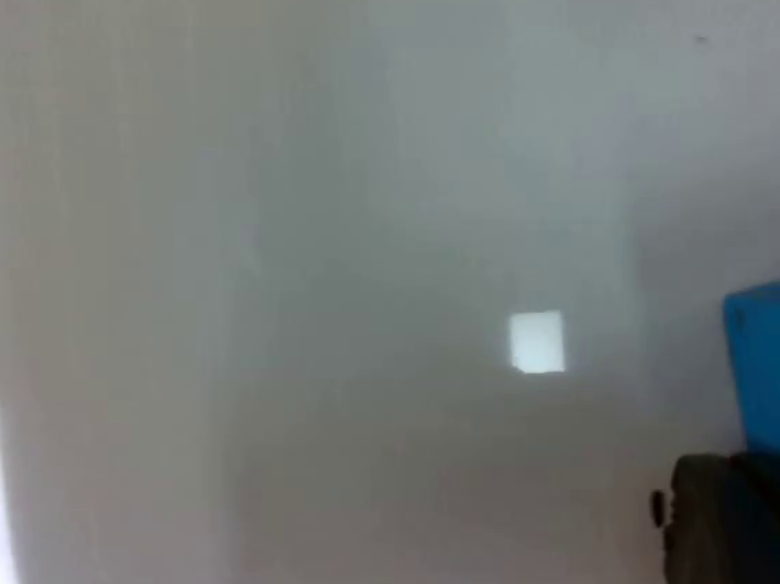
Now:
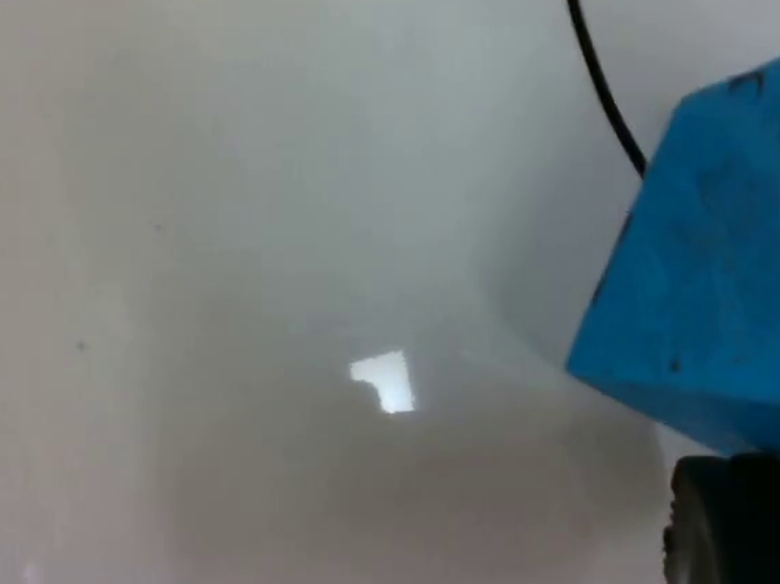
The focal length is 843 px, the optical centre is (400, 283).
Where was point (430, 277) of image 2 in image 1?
out of view
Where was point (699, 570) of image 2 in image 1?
on the gripper
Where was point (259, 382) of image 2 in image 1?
out of view
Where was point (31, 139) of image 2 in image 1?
out of view
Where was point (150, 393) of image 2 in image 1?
out of view
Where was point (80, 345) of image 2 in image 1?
out of view
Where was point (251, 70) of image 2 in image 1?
out of view
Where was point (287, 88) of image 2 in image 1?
out of view
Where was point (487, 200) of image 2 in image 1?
out of view
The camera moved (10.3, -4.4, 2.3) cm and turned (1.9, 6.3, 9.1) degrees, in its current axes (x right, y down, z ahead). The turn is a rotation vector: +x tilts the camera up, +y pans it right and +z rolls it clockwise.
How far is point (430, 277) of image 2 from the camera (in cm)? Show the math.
In image 1: out of view, so can't triangulate
Depth ~ 13.4 cm
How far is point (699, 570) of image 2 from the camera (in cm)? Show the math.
In image 1: it moves with the camera, so can't triangulate
Depth ~ 10.5 cm
